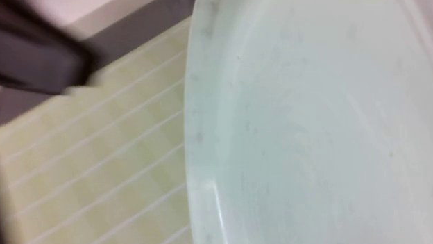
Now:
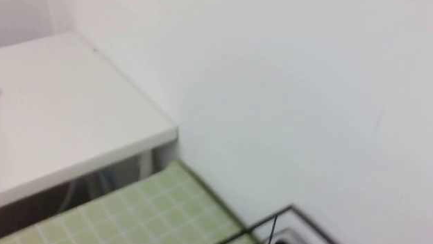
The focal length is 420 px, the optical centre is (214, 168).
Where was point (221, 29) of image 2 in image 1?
out of view
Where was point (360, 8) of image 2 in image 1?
out of view
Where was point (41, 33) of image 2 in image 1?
out of view
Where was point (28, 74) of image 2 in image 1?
out of view
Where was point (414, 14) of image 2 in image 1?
out of view
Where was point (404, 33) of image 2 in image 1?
out of view
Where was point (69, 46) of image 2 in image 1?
out of view
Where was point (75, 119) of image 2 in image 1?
out of view
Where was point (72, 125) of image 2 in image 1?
out of view
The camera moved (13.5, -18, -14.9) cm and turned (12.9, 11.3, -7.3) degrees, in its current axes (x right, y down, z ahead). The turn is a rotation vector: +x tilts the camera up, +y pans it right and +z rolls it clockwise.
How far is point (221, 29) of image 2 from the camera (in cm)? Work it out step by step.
In image 1: out of view, so can't triangulate
Depth ~ 67.7 cm
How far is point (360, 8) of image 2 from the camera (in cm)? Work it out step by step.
In image 1: out of view, so can't triangulate
Depth ~ 45.1 cm
